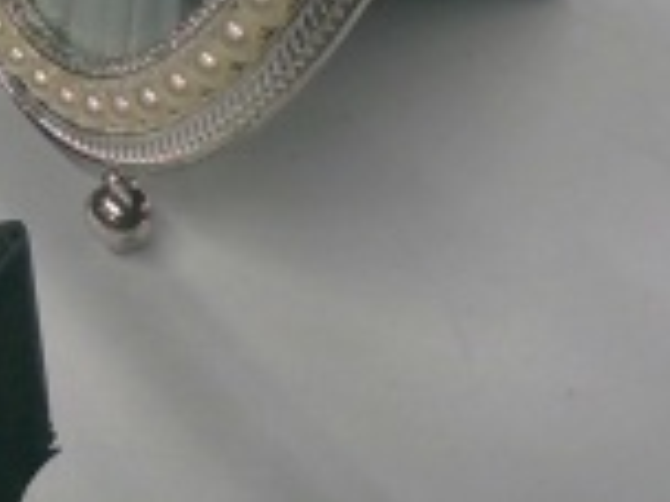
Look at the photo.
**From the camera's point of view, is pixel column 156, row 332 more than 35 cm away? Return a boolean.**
False

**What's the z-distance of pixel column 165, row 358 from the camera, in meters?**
Pixel column 165, row 358 has a depth from the camera of 0.157 m.

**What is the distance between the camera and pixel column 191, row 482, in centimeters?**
Pixel column 191, row 482 sits 14.5 cm from the camera.

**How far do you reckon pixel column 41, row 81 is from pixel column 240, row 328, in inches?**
From pixel column 41, row 81 to pixel column 240, row 328 it is 2.1 in.

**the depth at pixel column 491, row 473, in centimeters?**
The estimated depth of pixel column 491, row 473 from the camera is 14.8 cm.

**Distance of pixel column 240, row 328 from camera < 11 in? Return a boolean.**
True

